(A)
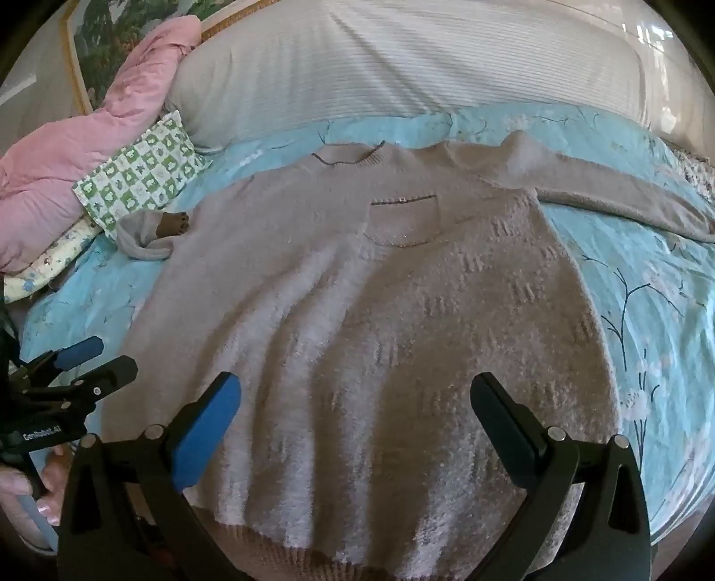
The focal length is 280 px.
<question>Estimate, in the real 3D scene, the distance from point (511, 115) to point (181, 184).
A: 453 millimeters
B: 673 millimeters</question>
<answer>B: 673 millimeters</answer>
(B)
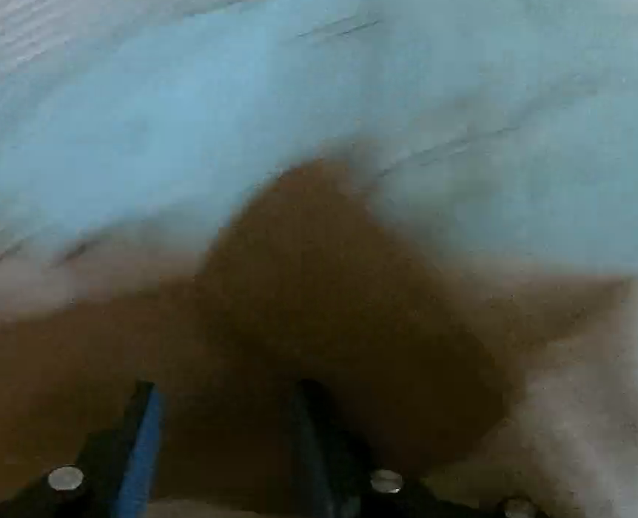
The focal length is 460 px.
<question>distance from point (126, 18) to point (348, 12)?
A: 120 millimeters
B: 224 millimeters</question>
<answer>A: 120 millimeters</answer>
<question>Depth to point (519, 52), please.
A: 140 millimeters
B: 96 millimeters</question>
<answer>A: 140 millimeters</answer>
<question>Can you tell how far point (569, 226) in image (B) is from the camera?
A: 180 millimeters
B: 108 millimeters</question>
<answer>B: 108 millimeters</answer>
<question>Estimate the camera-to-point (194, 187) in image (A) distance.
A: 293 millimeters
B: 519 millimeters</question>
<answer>B: 519 millimeters</answer>
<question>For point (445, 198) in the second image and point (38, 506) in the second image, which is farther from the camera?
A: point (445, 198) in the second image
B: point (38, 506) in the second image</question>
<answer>A: point (445, 198) in the second image</answer>
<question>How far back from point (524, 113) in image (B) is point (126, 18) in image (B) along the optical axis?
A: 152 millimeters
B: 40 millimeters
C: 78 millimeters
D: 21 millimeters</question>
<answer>C: 78 millimeters</answer>
